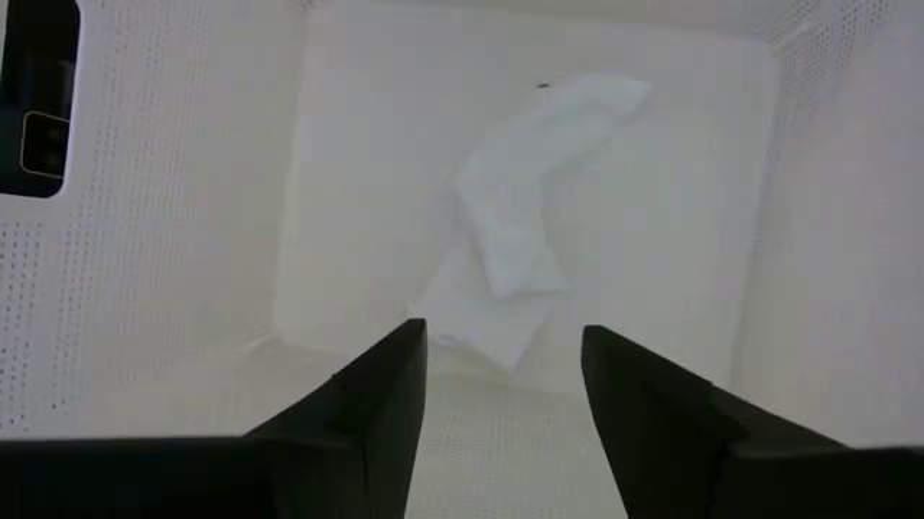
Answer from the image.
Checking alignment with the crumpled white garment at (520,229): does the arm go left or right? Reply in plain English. To line up with the crumpled white garment at (520,229), the gripper must shift right.
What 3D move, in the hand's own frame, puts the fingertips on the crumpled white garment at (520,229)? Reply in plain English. Using the gripper's own axes, the move from the fingertips to the crumpled white garment at (520,229) is 3.0cm right, 4.1cm down and 23.0cm forward.
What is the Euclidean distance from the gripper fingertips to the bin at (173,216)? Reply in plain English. Distance from the claw tips to the bin at (173,216) is estimated at 22.4cm.
